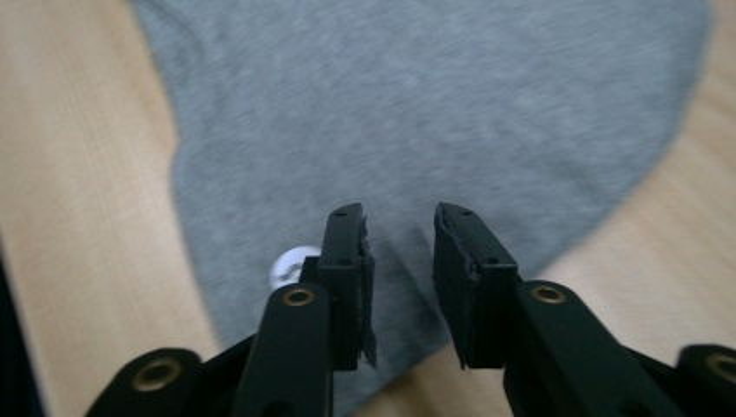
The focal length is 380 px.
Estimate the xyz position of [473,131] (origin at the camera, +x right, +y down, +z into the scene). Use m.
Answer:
(0.043, -0.031, 0.152)

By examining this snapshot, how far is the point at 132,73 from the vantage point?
0.174 meters

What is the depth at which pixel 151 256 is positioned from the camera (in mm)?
146

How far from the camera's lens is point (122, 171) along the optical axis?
0.517ft

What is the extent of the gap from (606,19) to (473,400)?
169 mm

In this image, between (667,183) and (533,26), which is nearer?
(667,183)

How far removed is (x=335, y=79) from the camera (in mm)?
164

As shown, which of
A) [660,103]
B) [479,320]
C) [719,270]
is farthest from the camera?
[660,103]

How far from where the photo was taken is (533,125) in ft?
0.485

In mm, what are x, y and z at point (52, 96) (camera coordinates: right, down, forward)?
(-141, -50, 169)

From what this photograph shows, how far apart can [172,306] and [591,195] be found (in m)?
0.160

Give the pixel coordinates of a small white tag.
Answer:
[290,264]

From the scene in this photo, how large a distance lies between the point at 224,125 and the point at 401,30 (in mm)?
88

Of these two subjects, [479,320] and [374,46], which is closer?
[479,320]

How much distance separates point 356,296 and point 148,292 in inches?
4.25

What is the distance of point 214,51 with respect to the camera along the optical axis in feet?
0.547

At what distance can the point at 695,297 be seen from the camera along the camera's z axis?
12.5 cm

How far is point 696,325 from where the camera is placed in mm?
122
